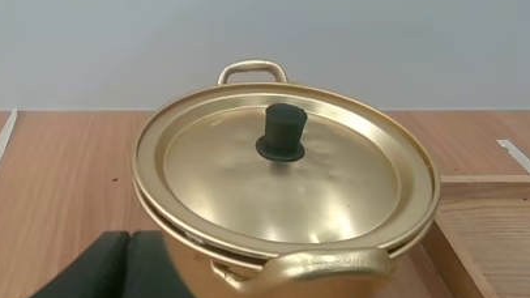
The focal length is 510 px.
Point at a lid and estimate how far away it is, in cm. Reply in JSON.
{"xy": [263, 169], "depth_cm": 27.9}
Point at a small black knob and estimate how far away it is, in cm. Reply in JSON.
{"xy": [280, 145], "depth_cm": 28.6}
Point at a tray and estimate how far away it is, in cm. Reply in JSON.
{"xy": [512, 245], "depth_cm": 33.8}
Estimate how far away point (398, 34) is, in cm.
47.1
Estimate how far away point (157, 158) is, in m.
0.29
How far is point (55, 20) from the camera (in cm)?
45.5
